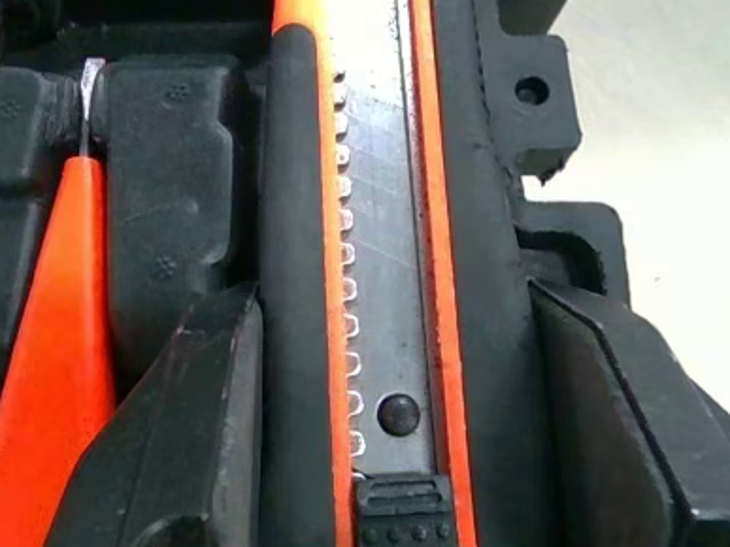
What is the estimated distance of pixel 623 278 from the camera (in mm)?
97

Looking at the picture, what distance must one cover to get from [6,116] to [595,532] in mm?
91

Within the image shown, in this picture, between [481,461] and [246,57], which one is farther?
[246,57]

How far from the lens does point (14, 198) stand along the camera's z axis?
9.9cm

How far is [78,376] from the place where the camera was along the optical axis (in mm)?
88

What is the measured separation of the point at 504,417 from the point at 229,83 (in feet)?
0.192

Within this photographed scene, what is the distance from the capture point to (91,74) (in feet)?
0.353

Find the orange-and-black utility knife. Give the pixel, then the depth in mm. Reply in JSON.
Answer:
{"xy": [385, 285], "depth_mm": 101}

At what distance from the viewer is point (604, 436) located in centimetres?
7.6

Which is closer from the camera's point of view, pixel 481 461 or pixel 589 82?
pixel 481 461

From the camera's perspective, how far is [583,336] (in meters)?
0.084

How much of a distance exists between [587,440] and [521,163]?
1.59 inches

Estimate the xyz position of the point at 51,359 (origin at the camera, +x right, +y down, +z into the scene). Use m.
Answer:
(-0.038, 0.011, 0.089)

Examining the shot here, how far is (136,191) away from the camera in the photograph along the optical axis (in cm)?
9.8

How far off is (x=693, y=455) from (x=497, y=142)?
0.051 m

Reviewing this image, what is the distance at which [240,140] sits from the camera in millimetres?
103

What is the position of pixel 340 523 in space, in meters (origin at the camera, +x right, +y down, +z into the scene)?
(-0.003, 0.029, 0.085)

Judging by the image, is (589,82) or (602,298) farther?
(589,82)
